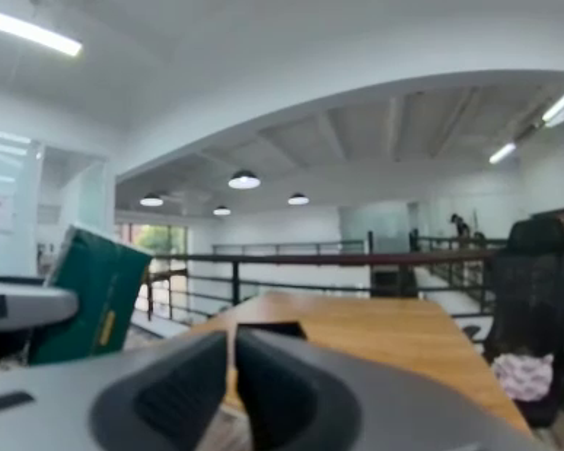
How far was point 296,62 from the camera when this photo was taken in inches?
64.42

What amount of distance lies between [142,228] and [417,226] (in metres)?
8.599

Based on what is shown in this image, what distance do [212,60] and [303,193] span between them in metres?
5.620

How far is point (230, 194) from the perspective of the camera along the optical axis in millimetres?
8124

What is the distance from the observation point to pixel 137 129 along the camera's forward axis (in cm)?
249.0

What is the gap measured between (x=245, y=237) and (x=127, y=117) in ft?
19.336

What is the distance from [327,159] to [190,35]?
5.247 m

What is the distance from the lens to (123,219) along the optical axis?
507.1 cm

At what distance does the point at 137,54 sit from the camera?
6.778 feet

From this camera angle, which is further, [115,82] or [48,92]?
[115,82]

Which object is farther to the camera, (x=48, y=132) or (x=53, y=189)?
(x=53, y=189)

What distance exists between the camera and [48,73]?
1.543 m

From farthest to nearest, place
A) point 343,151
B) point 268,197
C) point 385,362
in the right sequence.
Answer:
point 268,197
point 343,151
point 385,362

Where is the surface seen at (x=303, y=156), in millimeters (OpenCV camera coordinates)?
(678, -2003, 6400)

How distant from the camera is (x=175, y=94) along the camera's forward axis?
2213 millimetres

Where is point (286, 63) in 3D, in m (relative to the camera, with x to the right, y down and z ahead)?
(0.095, -1.393, 1.673)

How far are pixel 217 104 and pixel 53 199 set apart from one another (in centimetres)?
270.6

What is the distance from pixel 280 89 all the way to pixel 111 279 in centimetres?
192.0

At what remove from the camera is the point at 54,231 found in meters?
2.035

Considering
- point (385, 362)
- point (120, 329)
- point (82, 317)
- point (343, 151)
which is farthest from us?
point (343, 151)

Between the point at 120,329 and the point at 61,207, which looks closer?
the point at 120,329

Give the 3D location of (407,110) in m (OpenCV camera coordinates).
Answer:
(2.676, -2.320, 4.129)

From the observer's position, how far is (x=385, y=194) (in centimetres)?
664.9
